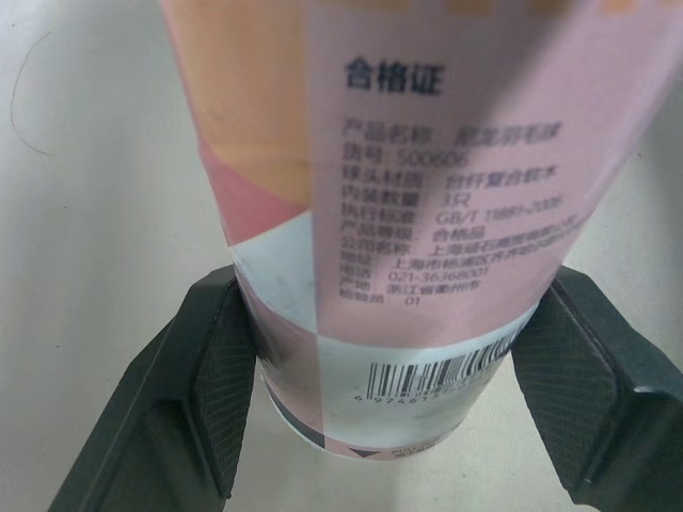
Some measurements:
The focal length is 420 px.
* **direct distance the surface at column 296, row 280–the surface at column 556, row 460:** 5.5 centimeters.
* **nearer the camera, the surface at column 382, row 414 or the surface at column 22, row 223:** The surface at column 382, row 414.
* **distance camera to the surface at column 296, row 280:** 5.6 centimeters.
